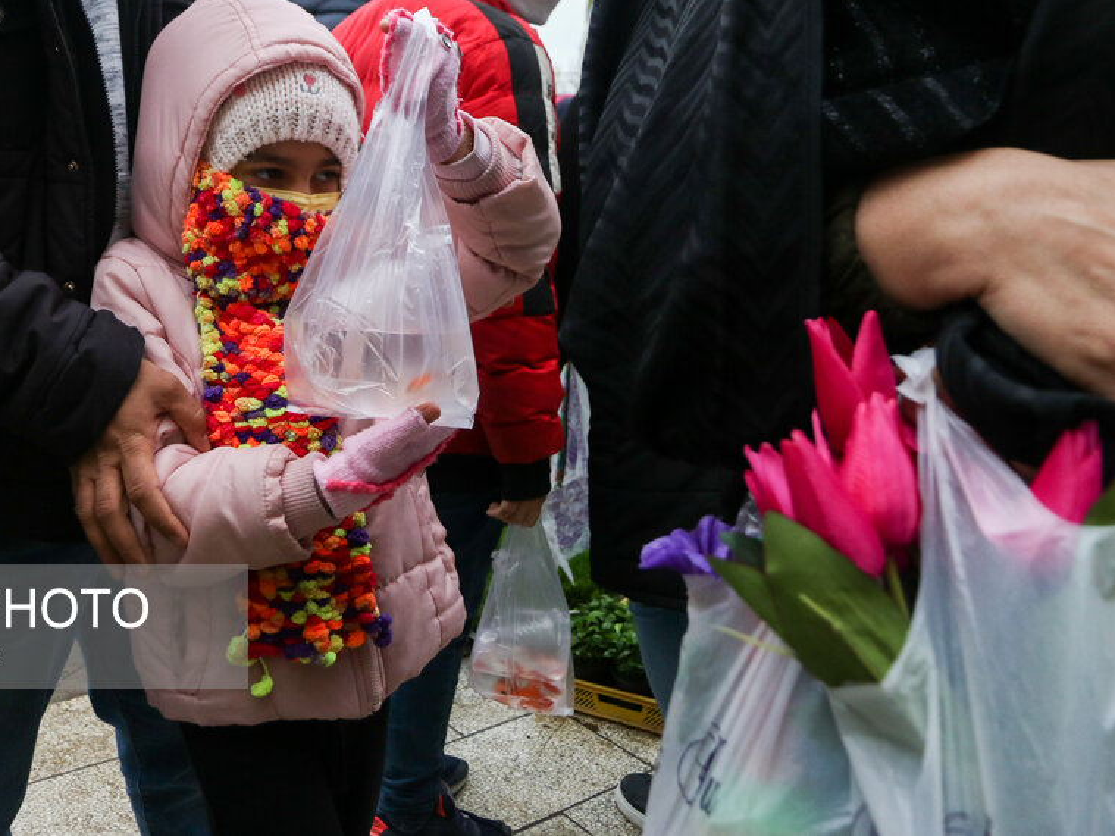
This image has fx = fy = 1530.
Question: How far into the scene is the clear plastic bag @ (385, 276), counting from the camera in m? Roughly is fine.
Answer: Approximately 1.5 m

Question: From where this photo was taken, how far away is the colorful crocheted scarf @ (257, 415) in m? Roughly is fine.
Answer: Approximately 1.6 m

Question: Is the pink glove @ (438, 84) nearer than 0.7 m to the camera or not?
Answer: No

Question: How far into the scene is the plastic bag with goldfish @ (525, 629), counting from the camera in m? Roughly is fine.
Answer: Approximately 2.4 m

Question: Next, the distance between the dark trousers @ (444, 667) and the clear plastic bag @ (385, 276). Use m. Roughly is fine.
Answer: Approximately 1.0 m

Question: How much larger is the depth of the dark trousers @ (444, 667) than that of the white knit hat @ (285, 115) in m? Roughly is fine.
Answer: Approximately 0.7 m

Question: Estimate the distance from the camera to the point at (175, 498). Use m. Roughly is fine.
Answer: Approximately 1.5 m

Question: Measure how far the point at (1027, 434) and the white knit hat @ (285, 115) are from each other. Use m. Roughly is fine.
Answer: Approximately 0.9 m

